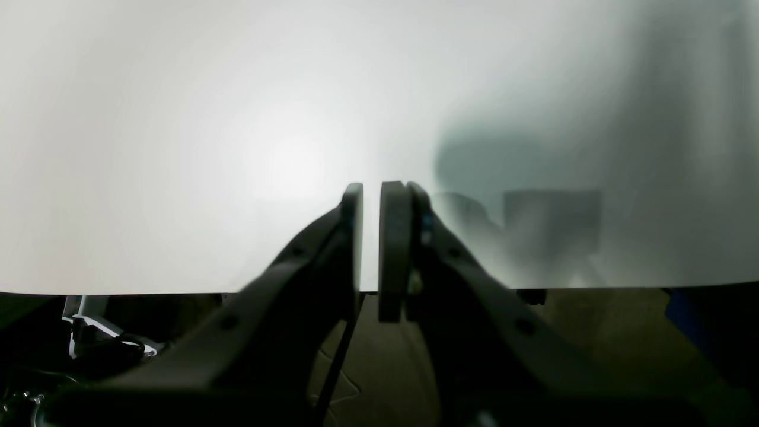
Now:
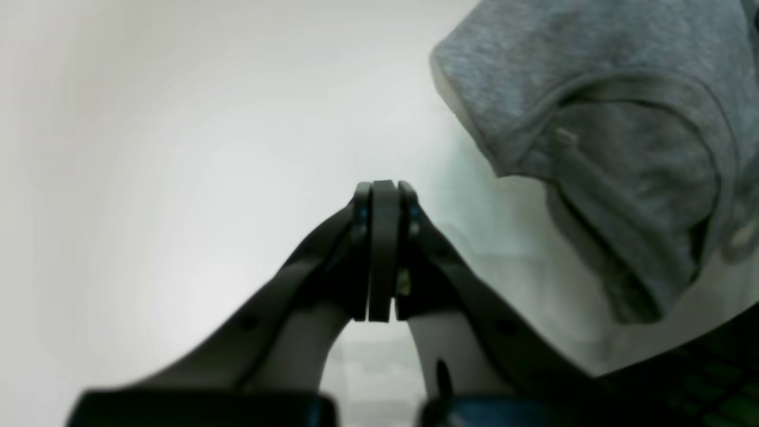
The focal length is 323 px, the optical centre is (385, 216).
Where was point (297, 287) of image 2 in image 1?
on the gripper
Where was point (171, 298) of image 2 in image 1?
[319, 60]
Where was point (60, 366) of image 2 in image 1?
[190, 125]
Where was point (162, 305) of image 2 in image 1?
[307, 68]
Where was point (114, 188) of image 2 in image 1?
out of view
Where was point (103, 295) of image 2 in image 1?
[239, 44]
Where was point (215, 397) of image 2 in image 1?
on the gripper
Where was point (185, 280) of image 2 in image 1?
[340, 37]
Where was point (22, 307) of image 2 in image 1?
[150, 47]
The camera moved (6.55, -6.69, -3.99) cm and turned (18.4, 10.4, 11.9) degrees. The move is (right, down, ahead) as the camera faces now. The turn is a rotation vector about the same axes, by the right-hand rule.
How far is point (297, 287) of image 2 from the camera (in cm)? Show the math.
Same point in image 1: it moves with the camera, so can't triangulate
Depth: about 7.3 cm
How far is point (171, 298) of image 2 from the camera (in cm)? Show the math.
Same point in image 1: (319, 60)
Lens distortion: small
Corrected for the turn = (319, 60) rotated by (-18.4, -10.4, -11.9) degrees = (244, 190)
Disparity in y = 190 - 298 = -108 px
Pixels from centre = 190 - 216 = -26 px
Depth = (focal length * move down - pixels from centre * move ahead) / disparity = (323 * (-6.69) - (-26) * (-3.99)) / (-108) = (-2160.87 - 103.74) / (-108) = -2264.61 / (-108) = 21.0 cm
